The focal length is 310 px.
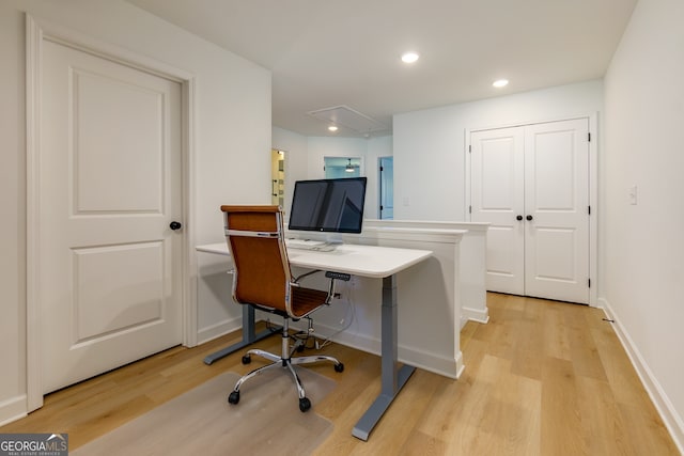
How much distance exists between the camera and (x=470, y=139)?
12.8 ft

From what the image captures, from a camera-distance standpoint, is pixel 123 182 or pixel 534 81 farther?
pixel 534 81

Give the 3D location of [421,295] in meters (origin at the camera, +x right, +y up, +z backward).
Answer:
(0.50, -0.43, -2.00)

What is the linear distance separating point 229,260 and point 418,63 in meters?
2.41

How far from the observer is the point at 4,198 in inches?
59.6

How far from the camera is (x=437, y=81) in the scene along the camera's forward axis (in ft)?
10.7

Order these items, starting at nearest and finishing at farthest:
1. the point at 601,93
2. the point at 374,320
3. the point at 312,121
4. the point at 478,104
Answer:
the point at 374,320 → the point at 601,93 → the point at 478,104 → the point at 312,121

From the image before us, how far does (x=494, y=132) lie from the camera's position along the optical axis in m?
3.73

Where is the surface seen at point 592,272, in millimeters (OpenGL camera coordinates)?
(2580, -462, -3242)

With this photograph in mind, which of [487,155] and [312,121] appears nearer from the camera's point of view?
[487,155]

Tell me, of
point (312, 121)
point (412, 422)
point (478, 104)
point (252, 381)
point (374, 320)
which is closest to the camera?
point (412, 422)

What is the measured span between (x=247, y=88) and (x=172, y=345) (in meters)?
2.17

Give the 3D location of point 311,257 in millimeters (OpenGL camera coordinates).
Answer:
(-170, -167, -1759)

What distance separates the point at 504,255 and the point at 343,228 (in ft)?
8.58

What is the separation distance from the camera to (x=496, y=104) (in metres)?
3.71

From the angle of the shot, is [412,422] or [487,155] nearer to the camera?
[412,422]

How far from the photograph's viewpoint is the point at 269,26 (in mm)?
2250

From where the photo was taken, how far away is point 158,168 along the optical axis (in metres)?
2.22

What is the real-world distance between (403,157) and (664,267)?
3.17 m

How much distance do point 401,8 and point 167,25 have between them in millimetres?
1590

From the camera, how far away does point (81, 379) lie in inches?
74.0

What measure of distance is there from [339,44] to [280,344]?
2.39 meters

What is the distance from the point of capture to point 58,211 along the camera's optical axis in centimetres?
177
